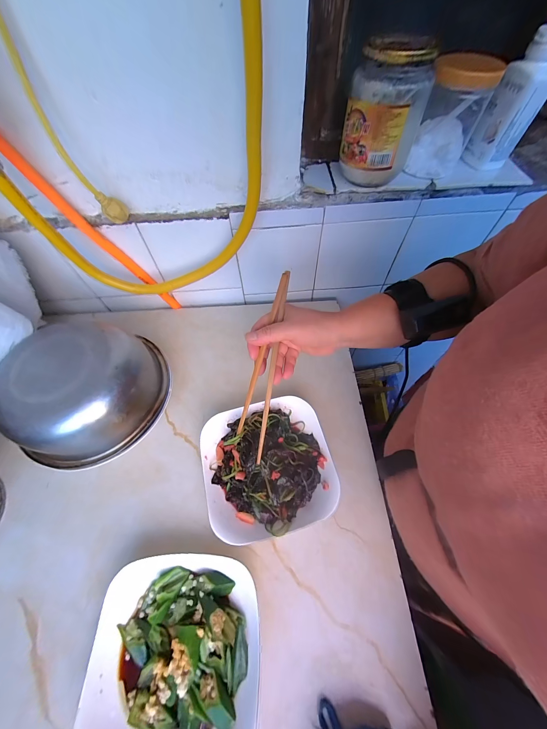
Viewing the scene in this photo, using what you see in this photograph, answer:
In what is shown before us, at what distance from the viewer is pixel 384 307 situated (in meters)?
0.308

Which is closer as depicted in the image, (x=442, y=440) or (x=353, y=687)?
(x=442, y=440)

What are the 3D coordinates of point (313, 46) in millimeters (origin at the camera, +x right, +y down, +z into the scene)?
(49, -391, 317)

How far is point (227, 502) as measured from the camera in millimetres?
364

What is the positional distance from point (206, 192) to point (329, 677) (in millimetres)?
639

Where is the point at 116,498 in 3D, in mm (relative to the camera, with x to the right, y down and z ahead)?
(-231, 197, 377)

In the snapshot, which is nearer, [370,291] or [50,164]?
[50,164]

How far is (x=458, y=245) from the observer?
0.478m

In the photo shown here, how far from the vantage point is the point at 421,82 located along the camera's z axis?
290mm

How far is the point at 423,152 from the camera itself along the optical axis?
40.0 centimetres

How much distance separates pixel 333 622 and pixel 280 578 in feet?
0.248

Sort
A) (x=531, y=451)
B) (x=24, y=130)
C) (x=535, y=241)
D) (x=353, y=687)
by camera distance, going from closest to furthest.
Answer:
(x=531, y=451), (x=535, y=241), (x=353, y=687), (x=24, y=130)

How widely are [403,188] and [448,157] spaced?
3.37 inches

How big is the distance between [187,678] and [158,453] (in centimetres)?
25.0

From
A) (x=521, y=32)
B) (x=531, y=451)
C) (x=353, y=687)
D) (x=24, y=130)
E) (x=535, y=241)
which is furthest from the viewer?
(x=521, y=32)

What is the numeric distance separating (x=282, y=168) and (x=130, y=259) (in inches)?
11.71

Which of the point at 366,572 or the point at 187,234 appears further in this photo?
the point at 187,234

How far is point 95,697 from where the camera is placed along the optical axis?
0.267 meters

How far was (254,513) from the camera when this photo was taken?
353 millimetres

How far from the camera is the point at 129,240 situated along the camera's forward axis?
433 millimetres

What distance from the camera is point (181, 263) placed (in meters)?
0.477

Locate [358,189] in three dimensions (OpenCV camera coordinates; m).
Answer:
(0.127, -0.261, 0.384)

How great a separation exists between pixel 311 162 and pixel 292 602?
2.090 feet
